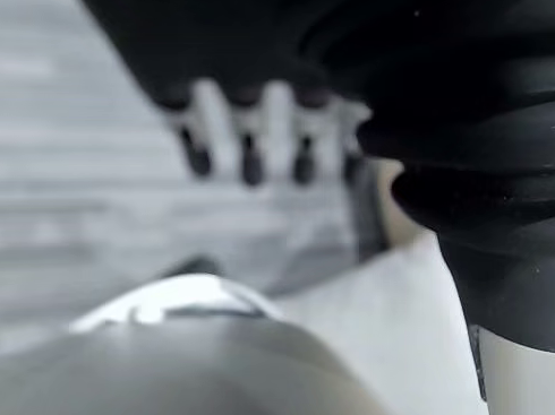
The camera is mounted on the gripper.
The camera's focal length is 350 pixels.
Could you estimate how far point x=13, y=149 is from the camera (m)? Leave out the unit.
0.573
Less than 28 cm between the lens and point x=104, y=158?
no
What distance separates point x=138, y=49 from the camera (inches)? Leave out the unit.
3.3
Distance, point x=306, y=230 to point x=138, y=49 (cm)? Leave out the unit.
61.3
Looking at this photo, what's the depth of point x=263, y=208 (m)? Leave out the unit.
0.677
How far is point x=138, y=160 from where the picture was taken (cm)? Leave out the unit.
64.1
